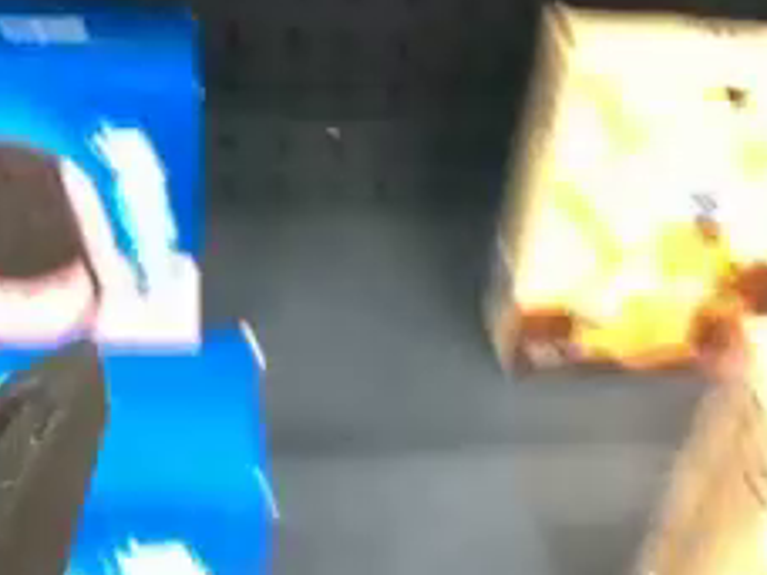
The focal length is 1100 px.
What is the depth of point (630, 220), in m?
0.407
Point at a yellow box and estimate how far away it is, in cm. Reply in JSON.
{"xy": [704, 122], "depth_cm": 38.5}
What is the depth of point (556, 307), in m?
0.429
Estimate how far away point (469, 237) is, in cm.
52.5
